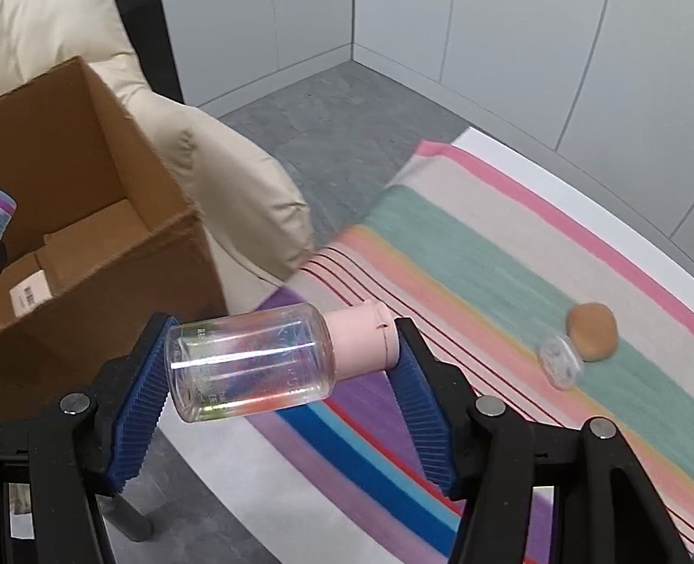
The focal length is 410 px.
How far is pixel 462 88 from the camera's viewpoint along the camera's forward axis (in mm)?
1242

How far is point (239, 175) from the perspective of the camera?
15.50 inches

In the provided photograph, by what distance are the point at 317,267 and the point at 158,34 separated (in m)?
0.941

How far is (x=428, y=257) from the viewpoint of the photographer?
0.424 meters

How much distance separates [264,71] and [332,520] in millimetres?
1347

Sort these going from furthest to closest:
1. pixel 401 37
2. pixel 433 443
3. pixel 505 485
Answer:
pixel 401 37 > pixel 433 443 > pixel 505 485

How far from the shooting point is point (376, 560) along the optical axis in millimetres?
268

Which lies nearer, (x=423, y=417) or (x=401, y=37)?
(x=423, y=417)

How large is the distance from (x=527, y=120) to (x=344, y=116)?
1.978ft

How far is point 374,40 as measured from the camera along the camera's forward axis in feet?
4.480

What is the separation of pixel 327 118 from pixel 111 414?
133.3cm

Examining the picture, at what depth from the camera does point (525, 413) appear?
1.108 feet

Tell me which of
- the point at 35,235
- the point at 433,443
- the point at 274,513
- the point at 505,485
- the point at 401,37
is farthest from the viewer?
the point at 401,37

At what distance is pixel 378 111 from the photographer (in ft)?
4.307

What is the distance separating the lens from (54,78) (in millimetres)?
301

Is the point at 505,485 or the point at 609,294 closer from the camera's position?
the point at 505,485

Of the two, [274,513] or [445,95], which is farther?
[445,95]

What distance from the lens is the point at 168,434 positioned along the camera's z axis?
0.308 m

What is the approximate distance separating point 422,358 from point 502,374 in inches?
11.61

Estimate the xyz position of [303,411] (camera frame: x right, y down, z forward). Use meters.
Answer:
(-0.033, 0.108, 0.330)

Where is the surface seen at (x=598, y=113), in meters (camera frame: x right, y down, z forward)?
(0.731, -0.425, 0.939)

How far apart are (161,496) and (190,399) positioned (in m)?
0.728

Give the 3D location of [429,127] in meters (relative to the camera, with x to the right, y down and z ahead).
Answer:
(0.284, -0.497, 1.281)
